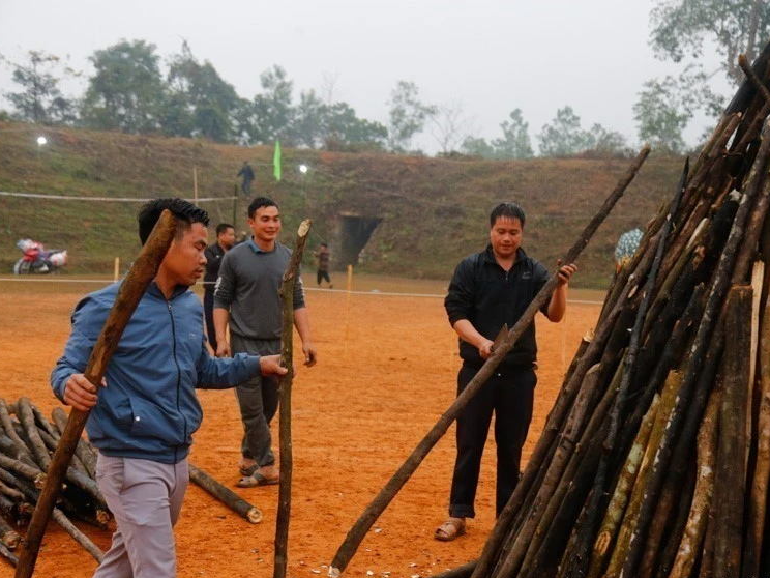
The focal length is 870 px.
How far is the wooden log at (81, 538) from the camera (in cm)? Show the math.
Edge pixels: (53, 510), (101, 558)
Real size ~ 36.9 cm
Size in pixels = sqrt((101 - 53)**2 + (558 - 510)**2) = 68 px
Depth = focal length * real size / size in pixels = 870 * 36.9 / 68 = 472.1 cm
